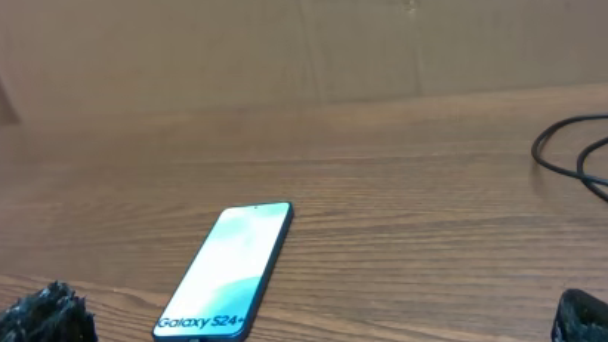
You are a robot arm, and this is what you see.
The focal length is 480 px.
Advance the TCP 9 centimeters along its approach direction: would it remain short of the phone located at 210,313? Yes.
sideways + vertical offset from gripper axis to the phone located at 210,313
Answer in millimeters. Left: 83 millimeters / down: 193 millimeters.
